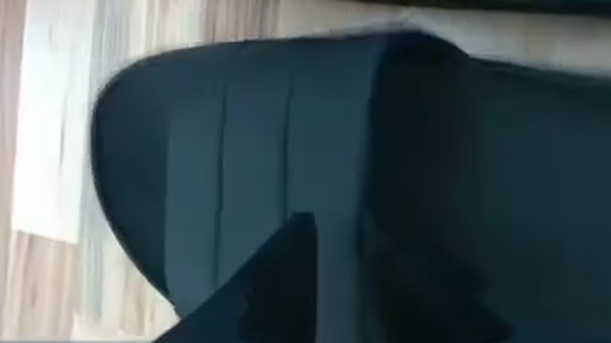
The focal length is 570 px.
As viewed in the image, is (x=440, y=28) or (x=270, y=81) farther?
(x=440, y=28)

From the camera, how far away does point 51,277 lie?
0.831ft

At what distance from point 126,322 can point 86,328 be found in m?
0.024

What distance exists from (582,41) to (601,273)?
0.066 m

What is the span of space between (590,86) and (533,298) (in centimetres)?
5.3

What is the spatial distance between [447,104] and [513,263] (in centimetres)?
4.0

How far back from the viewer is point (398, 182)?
0.127m

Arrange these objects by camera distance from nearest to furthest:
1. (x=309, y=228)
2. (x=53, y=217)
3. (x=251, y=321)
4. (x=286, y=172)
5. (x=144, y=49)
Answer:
(x=251, y=321), (x=309, y=228), (x=286, y=172), (x=144, y=49), (x=53, y=217)

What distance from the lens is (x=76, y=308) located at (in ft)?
0.810

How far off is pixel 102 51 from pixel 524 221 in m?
0.179

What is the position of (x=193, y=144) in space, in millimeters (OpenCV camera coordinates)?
(-29, -7, 147)

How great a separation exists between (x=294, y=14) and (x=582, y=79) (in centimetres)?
9.5

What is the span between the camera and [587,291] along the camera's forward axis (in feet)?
0.420

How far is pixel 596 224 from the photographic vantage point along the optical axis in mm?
129

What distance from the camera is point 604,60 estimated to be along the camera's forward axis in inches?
6.04

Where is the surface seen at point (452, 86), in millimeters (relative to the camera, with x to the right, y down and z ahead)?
(35, -21, 137)

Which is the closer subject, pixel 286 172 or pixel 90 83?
pixel 286 172

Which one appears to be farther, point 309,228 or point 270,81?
point 270,81

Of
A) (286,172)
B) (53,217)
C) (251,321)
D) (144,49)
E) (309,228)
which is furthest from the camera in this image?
(53,217)

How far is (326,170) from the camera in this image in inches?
4.87

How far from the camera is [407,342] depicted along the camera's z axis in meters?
0.079

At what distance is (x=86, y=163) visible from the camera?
24.0cm

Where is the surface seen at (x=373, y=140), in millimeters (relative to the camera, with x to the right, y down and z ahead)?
(14, -7, 119)
